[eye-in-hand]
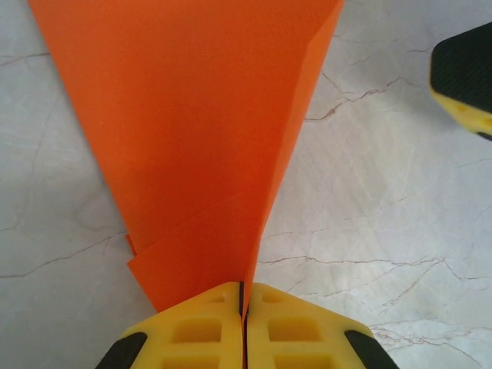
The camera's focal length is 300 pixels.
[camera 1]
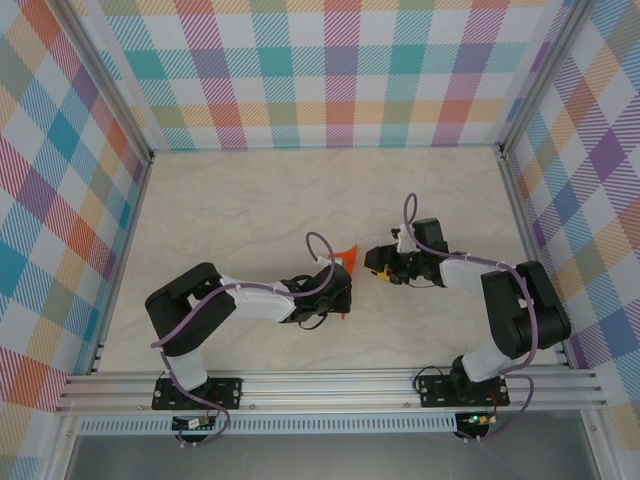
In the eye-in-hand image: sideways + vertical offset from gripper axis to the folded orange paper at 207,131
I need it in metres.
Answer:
Left 0.011 meters, up 0.046 meters
